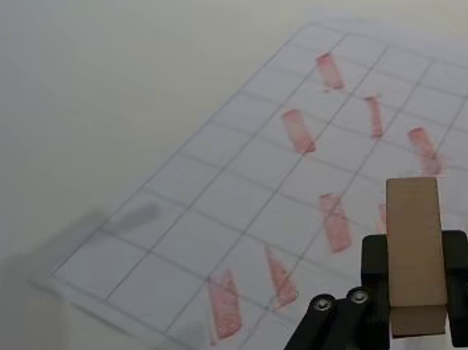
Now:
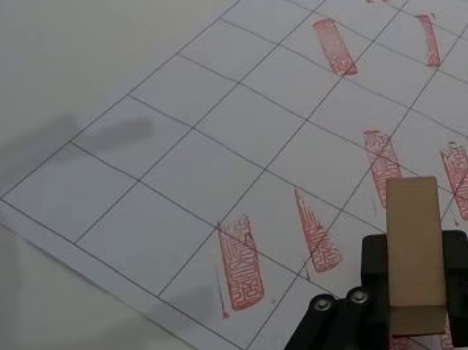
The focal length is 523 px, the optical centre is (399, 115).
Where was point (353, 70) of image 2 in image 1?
[312, 148]
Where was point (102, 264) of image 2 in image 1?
[124, 315]
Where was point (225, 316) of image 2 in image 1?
[213, 344]
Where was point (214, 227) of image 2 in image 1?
[205, 280]
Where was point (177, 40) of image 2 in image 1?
[178, 141]
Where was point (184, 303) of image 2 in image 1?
[182, 337]
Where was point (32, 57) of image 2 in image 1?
[72, 167]
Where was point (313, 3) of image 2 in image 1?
[282, 98]
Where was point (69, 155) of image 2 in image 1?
[99, 237]
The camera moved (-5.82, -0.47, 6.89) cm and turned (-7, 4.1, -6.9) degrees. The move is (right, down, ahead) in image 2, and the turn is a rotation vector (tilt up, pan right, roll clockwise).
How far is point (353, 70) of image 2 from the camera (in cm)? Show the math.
Same point in image 1: (312, 148)
Lens distortion: small
Corrected for the turn = (312, 148) rotated by (7, -4.1, 6.9) degrees = (273, 71)
Parallax in x = 273 - 353 = -80 px
Pixels from centre = 273 - 399 = -126 px
Depth = (focal length · move right - pixels from centre · move ahead) / parallax = (523 · (-5.82) - (-126) · 6.89) / (-80) = (-3043.86 - (-868.14)) / (-80) = -2175.72 / (-80) = 27.2 cm
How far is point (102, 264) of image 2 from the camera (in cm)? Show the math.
Same point in image 1: (124, 315)
Lens distortion: small
Corrected for the turn = (124, 315) rotated by (7, -4.1, 6.9) degrees = (66, 215)
Parallax in y = 215 - 264 = -49 px
Pixels from centre = 215 - 115 = 100 px
Depth = (focal length · move down - pixels from centre · move ahead) / parallax = (523 · (-0.47) - 100 · 6.89) / (-49) = (-245.81 - 689) / (-49) = -934.81 / (-49) = 19.1 cm
